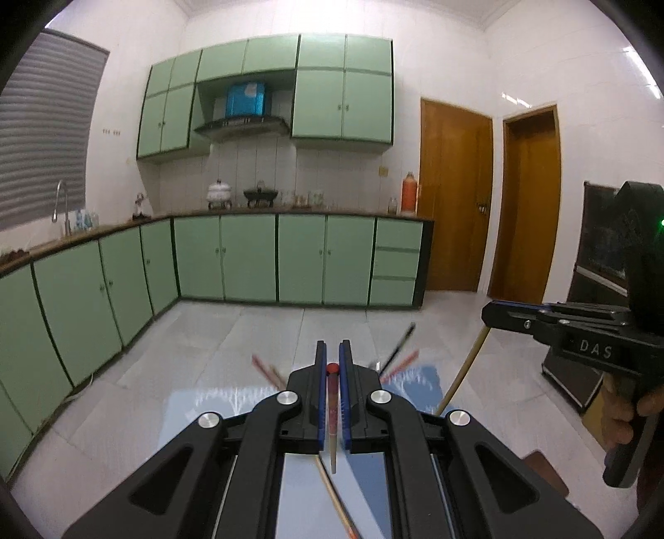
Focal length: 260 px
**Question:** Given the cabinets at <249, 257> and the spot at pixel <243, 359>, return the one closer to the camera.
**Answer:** spot at pixel <243, 359>

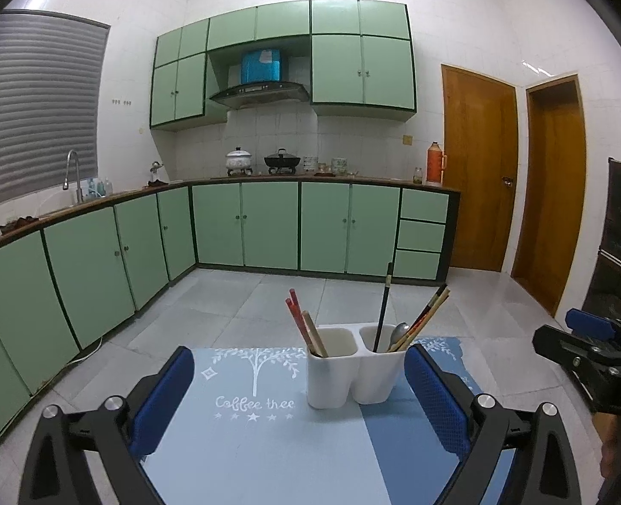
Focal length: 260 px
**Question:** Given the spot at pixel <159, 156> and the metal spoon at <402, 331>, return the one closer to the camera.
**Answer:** metal spoon at <402, 331>

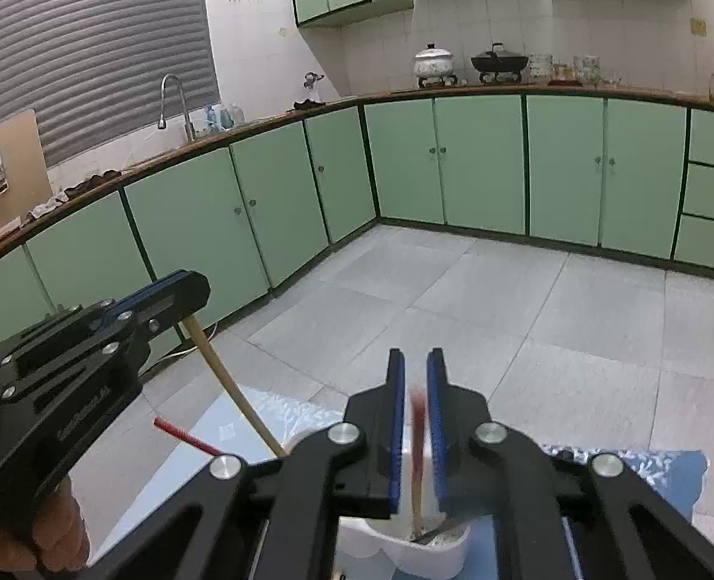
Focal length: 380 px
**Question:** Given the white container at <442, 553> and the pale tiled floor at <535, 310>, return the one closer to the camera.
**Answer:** white container

